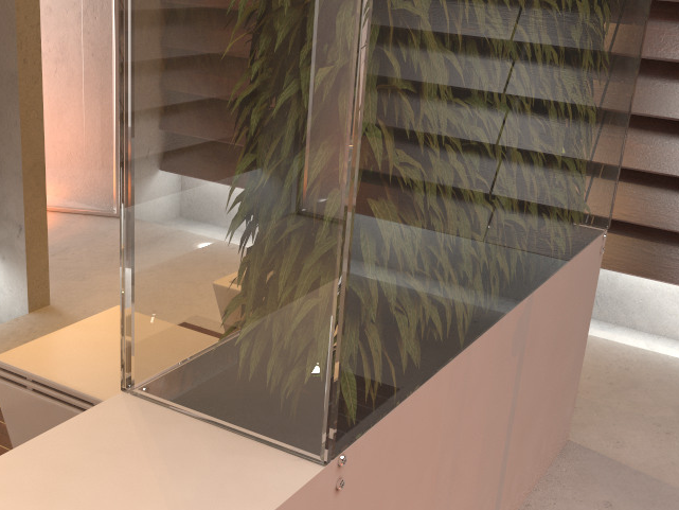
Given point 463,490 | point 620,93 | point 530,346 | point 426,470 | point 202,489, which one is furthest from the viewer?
point 620,93

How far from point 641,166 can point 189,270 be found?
2.43 m

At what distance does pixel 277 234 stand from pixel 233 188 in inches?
3.2

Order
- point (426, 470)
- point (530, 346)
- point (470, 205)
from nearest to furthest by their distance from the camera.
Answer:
1. point (470, 205)
2. point (426, 470)
3. point (530, 346)

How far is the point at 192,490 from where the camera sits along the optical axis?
1.15 meters

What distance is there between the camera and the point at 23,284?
313 cm

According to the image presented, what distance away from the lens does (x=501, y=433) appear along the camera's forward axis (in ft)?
6.45

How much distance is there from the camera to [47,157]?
422cm

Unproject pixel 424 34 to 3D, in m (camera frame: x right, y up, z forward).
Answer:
(0.11, 0.28, 1.19)

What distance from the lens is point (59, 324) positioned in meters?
3.09

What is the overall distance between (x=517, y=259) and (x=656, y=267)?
1.80 meters

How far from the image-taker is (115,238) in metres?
4.00

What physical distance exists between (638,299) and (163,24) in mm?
2819

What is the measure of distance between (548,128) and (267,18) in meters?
0.81

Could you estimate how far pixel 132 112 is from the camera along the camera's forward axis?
1.23 m

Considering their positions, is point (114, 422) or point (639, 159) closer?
point (114, 422)

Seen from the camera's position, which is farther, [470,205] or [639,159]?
[639,159]

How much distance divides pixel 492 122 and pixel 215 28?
0.52 metres

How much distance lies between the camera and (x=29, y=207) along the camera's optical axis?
10.0 feet

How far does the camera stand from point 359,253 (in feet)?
3.83

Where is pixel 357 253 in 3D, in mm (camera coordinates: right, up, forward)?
(22, 1, 1161)

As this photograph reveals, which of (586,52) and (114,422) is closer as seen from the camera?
(114,422)

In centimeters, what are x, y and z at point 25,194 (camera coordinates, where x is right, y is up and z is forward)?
(-102, 20, 304)
